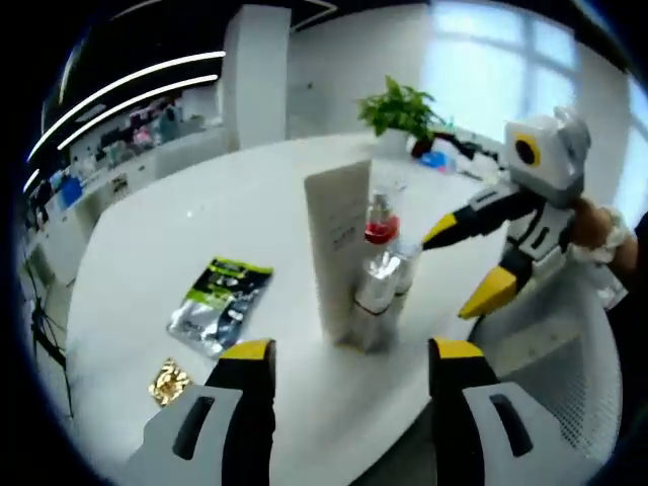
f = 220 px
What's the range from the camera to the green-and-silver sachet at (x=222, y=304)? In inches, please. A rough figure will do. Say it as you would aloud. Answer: Ten inches.
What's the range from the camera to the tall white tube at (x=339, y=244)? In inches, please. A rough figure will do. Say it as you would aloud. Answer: Five inches.
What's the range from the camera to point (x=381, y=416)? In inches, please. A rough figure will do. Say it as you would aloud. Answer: Six inches.
